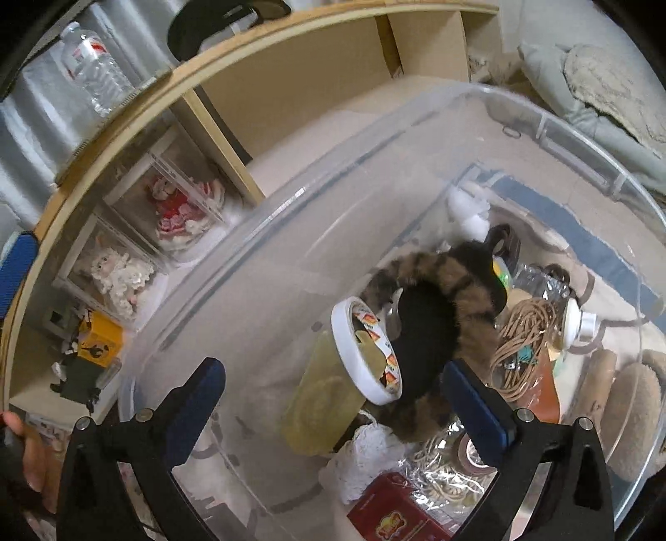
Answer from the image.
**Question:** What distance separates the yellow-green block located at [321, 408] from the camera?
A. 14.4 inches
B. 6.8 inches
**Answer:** B

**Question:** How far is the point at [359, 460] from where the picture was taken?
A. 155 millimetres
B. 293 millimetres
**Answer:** A

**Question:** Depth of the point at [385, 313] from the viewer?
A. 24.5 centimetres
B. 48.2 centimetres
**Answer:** A

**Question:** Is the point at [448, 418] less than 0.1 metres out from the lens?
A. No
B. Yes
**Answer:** A

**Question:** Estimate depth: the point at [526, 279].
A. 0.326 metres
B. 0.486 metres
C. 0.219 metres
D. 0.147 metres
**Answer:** C

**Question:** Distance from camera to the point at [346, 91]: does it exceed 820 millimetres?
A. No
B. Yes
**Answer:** A

